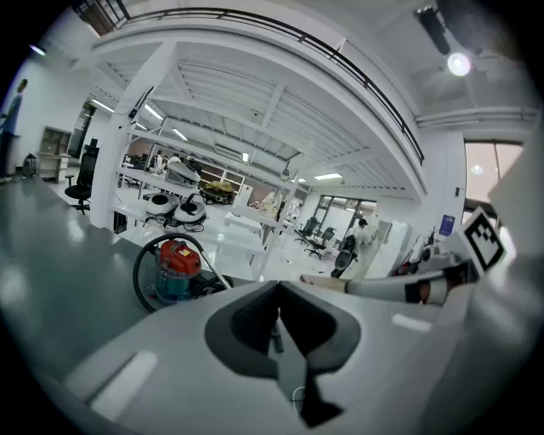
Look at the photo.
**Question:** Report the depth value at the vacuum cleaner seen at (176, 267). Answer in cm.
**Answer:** approximately 64.3 cm

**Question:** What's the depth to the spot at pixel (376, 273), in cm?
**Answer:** approximately 241.6 cm

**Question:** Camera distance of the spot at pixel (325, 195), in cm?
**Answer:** approximately 522.6 cm

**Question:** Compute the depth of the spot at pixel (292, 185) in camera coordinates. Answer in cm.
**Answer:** approximately 131.0 cm

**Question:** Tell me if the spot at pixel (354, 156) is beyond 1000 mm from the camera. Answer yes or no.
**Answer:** yes

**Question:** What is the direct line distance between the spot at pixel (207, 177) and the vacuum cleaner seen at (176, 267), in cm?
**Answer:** approximately 558.6 cm

